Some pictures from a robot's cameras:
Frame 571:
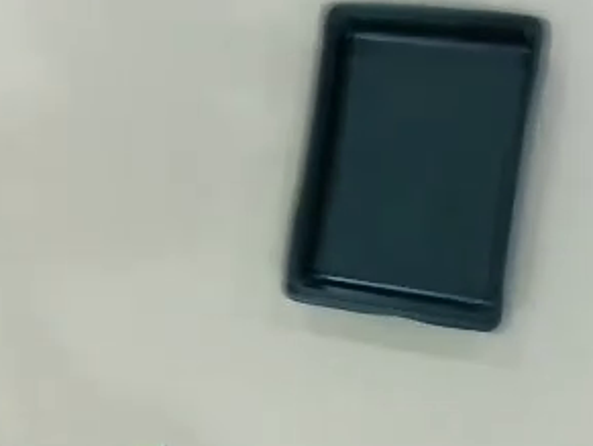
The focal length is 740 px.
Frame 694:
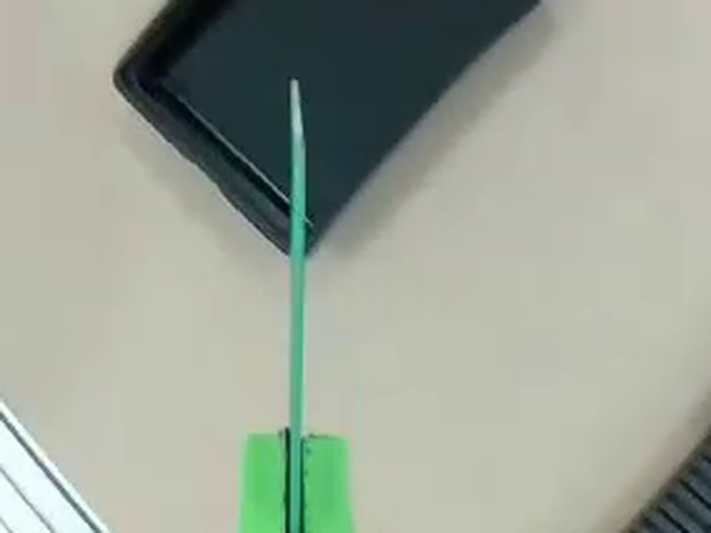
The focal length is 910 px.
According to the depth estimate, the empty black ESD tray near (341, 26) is 43.7 cm from the camera.
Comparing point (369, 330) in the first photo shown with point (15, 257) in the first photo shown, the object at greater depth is point (15, 257) in the first photo shown.
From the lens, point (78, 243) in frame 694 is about 46.9 cm away.
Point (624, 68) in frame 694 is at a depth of 41.2 cm.
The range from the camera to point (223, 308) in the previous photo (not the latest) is 50.0 cm.
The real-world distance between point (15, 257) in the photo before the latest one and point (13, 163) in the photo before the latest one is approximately 7.6 cm.
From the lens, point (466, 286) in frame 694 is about 42.8 cm away.
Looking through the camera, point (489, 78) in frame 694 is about 42.5 cm away.
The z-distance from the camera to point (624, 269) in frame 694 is 41.3 cm.
